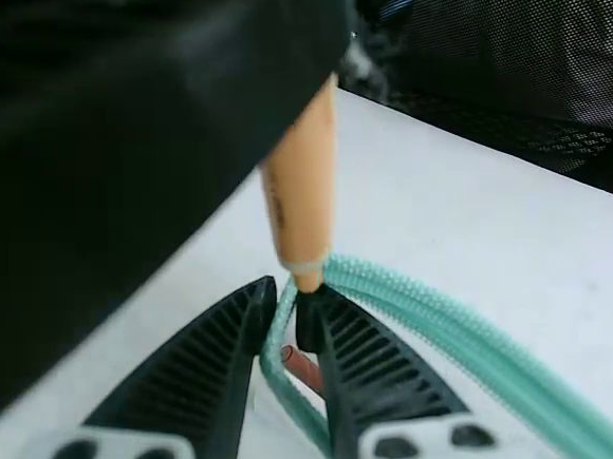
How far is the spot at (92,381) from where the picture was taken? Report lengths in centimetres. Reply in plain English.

Along the camera's viewing axis, the spot at (92,381) is 28 cm out.

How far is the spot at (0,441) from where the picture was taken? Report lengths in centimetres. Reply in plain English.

Along the camera's viewing axis, the spot at (0,441) is 26 cm out.

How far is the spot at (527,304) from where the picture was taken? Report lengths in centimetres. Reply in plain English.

Along the camera's viewing axis, the spot at (527,304) is 32 cm out.

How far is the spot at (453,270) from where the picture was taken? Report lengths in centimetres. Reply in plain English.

Along the camera's viewing axis, the spot at (453,270) is 33 cm out.

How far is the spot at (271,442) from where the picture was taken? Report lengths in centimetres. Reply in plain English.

Along the camera's viewing axis, the spot at (271,442) is 26 cm out.

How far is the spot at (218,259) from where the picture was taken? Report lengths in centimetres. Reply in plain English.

Along the camera's viewing axis, the spot at (218,259) is 32 cm out.

